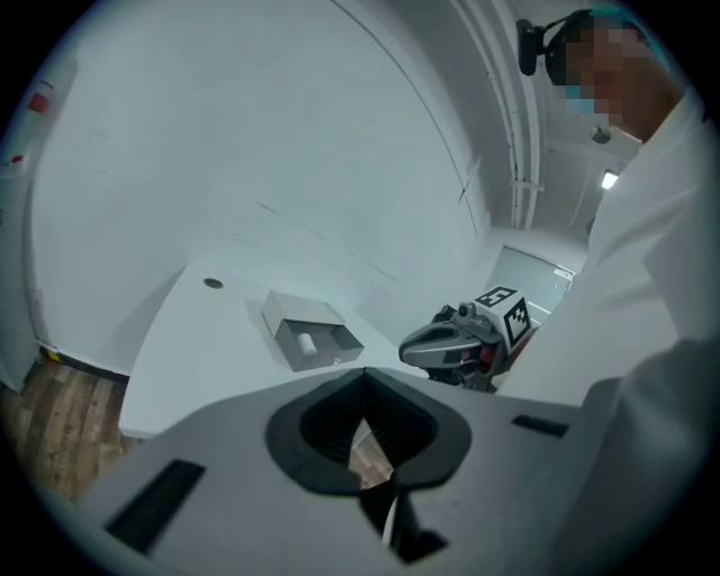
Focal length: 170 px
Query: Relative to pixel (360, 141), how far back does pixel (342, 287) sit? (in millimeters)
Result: 282
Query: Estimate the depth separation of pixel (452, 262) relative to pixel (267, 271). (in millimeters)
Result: 1008
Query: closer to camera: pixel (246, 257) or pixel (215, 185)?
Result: pixel (215, 185)
